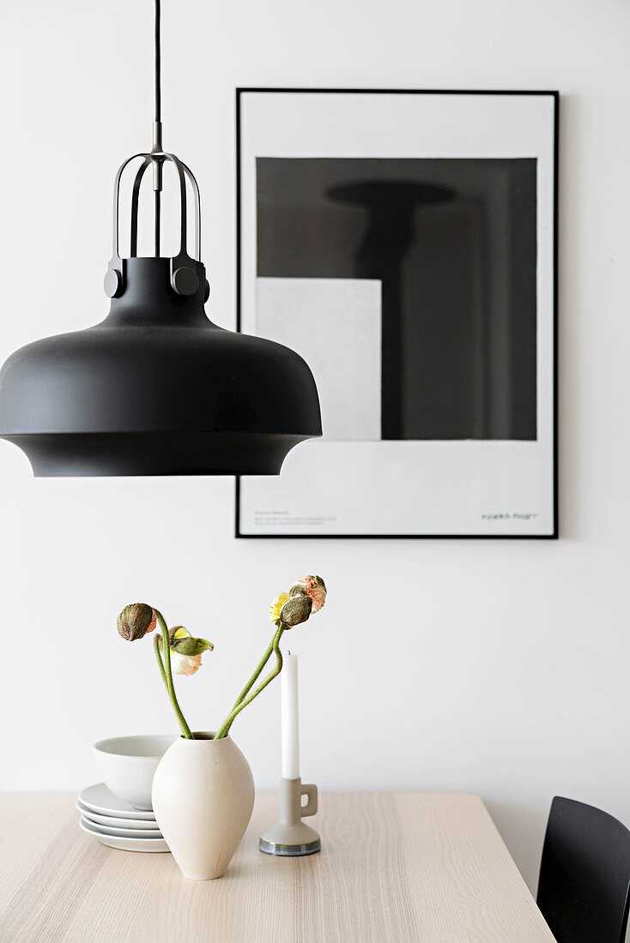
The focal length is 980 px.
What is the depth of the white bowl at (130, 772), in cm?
152.0
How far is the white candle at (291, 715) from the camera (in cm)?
154.7
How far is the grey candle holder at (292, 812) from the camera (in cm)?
151.9
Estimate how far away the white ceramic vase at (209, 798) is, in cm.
138.8
